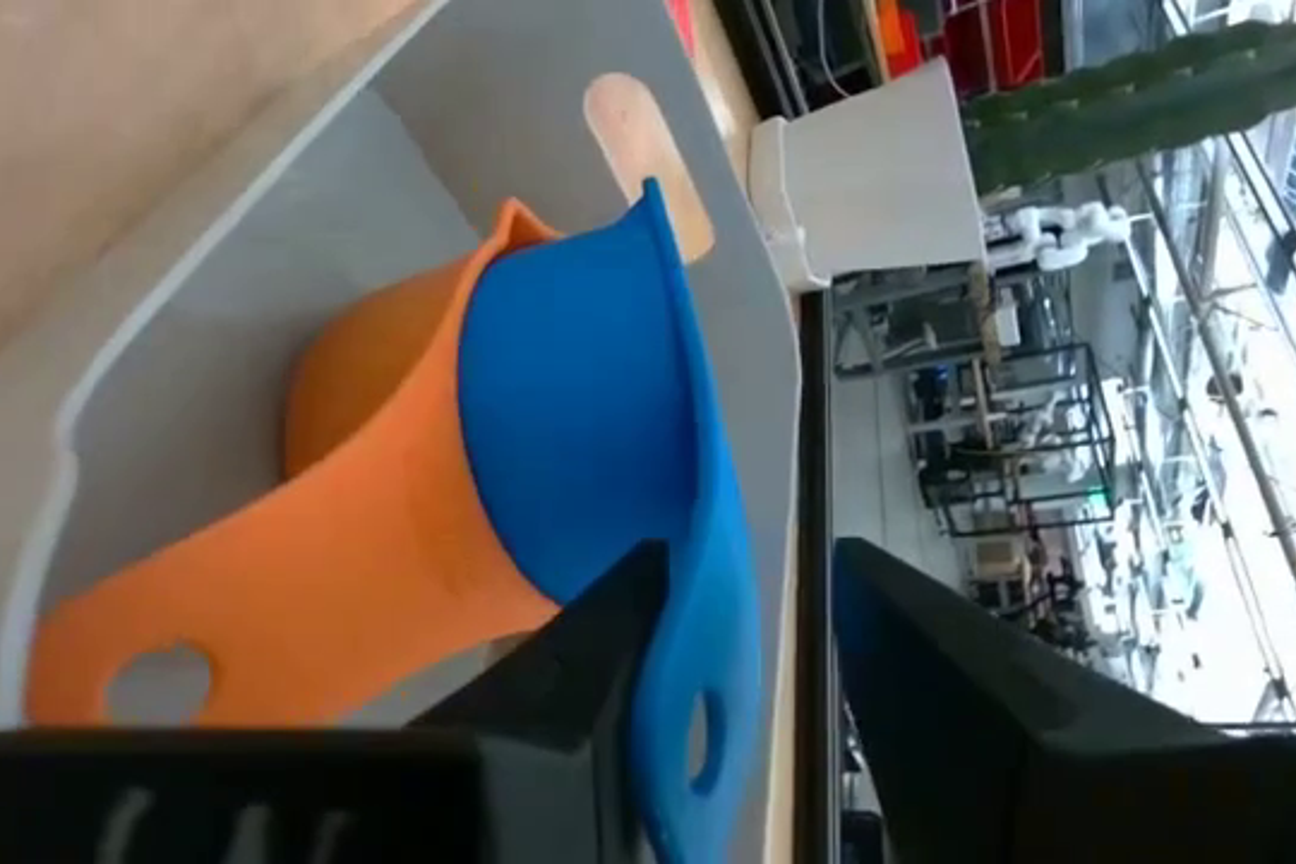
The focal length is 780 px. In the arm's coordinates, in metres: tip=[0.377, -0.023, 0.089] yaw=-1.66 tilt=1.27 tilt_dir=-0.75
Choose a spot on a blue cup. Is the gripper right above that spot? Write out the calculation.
Blue cup: at (586, 411)
Where the gripper would land: (485, 608)
Offset right in the picture ≈ -0.012 m, after correcting for the viewing angle (in raw pixels, the point is right of the landing spot)
Offset up in the picture ≈ 0.025 m
Picture right, in the arm's axes = (cos(yaw), sin(yaw)) = (cos(-1.66), sin(-1.66)) = (-0.089, -0.996)
Picture up, in the arm's axes = (-sin(yaw), cos(yaw)) = (0.996, -0.089)
Move = offset right · picture right + offset up · picture up = -0.012 · (-0.089, -0.996) + 0.025 · (0.996, -0.089) = (0.026, 0.010) m
New position = tip + move = (0.377, -0.023) + (0.026, 0.010) = (0.403, -0.013) m
Distance to move = √(0.026² + 0.010²) = 0.028 m
Lined up (within 0.02 m)? 0.028 ≥ 0.02, so no
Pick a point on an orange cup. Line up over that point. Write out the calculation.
Orange cup: at (382, 529)
Where the gripper would land: (485, 608)
Offset right in the picture ≈ -0.024 m
Offset up in the picture ≈ 0.006 m
Picture right, in the arm's axes = (cos(yaw), sin(yaw)) = (cos(-1.66), sin(-1.66)) = (-0.089, -0.996)
Picture up, in the arm's axes = (-sin(yaw), cos(yaw)) = (0.996, -0.089)
Move = offset right · picture right + offset up · picture up = -0.024 · (-0.089, -0.996) + 0.006 · (0.996, -0.089) = (0.008, 0.023) m
New position = tip + move = (0.377, -0.023) + (0.008, 0.023) = (0.385, 0.000) m
Distance to move = √(0.008² + 0.023²) = 0.024 m
Already lined up (within 0.02 m)? 0.024 ≥ 0.02, so no
